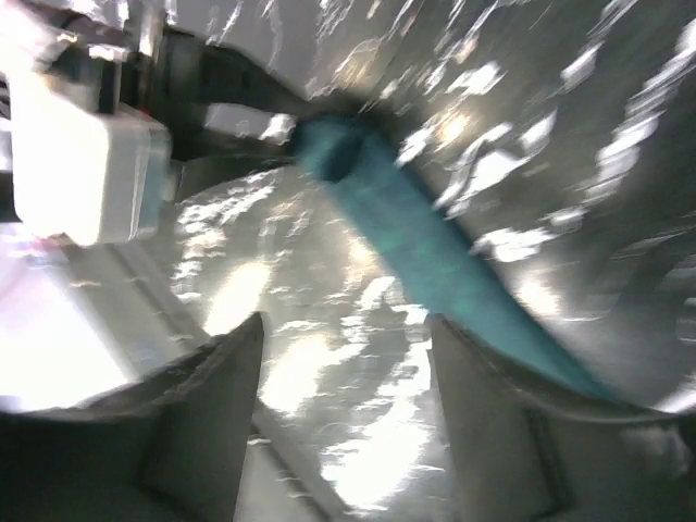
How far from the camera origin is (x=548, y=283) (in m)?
0.22

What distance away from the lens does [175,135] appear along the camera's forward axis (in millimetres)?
193

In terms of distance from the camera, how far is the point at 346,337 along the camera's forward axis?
0.30 meters

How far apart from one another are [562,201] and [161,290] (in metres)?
0.37

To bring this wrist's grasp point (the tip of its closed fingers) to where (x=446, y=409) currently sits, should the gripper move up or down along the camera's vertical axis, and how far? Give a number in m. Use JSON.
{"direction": "down", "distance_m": 0.024}

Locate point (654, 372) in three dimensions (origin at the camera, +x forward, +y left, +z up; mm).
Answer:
(198, -142, -50)

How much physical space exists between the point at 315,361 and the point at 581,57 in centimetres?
25.0

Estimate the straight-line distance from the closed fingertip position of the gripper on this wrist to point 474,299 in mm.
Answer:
117

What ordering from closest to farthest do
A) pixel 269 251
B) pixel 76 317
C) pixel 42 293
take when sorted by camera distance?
pixel 269 251 → pixel 76 317 → pixel 42 293

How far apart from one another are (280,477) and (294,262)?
194mm

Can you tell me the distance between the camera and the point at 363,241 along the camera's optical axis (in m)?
0.28

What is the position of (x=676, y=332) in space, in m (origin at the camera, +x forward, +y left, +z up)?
(0.190, -0.147, -0.030)

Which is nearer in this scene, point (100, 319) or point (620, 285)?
point (620, 285)

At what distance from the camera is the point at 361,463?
31.3 centimetres

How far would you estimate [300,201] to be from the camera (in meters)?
0.30

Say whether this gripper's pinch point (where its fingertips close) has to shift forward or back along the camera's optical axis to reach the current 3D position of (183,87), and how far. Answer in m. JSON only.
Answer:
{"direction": "forward", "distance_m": 0.024}

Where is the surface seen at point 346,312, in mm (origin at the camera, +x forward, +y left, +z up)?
(298, 4, -33)

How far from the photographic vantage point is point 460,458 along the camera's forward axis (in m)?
0.11

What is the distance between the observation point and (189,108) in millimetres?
189

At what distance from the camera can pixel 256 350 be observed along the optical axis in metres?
0.14

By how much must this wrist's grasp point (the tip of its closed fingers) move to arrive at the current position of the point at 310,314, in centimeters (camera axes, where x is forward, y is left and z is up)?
(16.8, 2.9, -1.7)

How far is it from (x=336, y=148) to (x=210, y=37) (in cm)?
17.3

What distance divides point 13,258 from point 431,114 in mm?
707

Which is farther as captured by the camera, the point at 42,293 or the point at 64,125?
the point at 42,293

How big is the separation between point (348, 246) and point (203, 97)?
134 mm

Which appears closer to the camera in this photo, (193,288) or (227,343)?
(227,343)

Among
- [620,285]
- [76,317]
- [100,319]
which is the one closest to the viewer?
[620,285]
